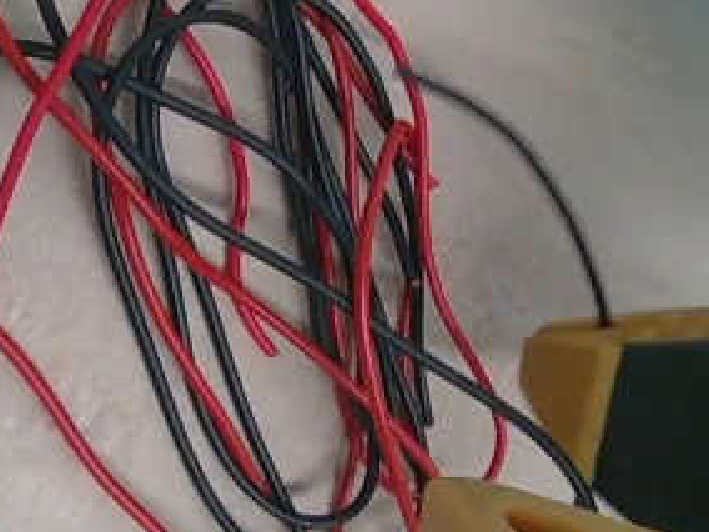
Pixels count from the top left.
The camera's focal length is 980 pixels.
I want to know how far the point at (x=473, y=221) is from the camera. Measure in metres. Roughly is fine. 0.29 metres
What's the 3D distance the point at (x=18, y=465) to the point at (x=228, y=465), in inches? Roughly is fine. 2 inches
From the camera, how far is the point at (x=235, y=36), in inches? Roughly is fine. 9 inches
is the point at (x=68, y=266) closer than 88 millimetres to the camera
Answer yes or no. No
